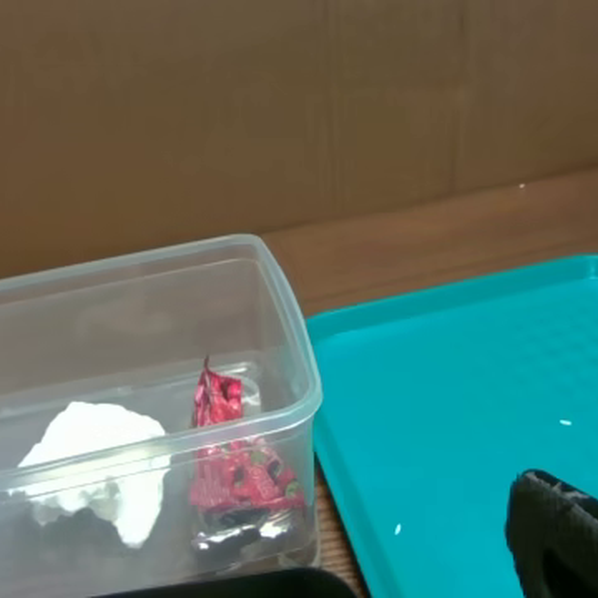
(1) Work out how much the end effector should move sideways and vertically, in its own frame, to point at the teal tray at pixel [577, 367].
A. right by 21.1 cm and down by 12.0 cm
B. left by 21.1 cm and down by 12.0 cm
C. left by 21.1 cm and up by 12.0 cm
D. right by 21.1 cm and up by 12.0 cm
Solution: A.
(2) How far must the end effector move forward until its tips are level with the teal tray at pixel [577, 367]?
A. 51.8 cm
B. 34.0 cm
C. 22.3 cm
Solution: C.
